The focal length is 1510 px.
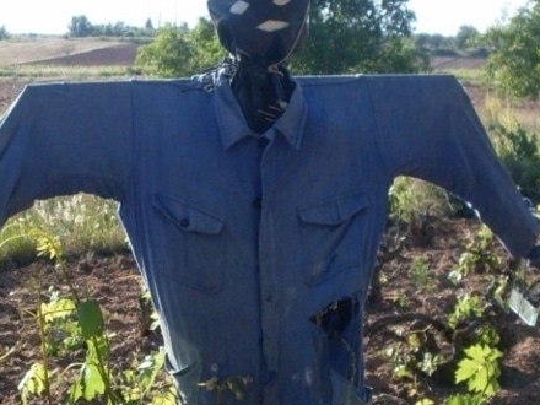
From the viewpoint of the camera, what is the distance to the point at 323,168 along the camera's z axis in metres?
3.40

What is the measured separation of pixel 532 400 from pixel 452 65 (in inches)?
2148

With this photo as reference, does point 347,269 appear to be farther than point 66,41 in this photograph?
No

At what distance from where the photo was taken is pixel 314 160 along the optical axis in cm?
339

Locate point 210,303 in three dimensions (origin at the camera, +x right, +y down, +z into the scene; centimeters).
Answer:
(-13, 22, 334)

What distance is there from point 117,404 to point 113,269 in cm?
717

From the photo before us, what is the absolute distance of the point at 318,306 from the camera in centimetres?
335

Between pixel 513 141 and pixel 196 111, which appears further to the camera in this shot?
pixel 513 141

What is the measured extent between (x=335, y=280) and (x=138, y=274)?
697 centimetres

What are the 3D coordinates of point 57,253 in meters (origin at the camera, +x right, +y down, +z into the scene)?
(-0.48, 0.11, 3.36)

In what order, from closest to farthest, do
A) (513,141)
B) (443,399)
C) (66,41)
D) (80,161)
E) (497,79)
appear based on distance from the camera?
(80,161)
(443,399)
(513,141)
(497,79)
(66,41)

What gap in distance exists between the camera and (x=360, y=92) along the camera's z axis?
11.5 ft

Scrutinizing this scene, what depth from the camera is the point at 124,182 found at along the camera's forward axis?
3.37m

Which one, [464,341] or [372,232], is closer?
[372,232]

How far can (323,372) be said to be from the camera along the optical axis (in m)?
3.37

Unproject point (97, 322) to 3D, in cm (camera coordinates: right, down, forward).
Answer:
(-36, 25, 315)

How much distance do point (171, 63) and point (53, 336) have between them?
2099cm

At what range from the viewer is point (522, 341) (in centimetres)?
878

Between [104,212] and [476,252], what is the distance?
134 inches

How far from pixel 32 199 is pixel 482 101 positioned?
3366cm

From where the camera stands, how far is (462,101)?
3.58 metres

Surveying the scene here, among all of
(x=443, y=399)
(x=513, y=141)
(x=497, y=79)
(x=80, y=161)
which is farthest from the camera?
(x=497, y=79)

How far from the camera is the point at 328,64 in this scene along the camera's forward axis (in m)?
24.7
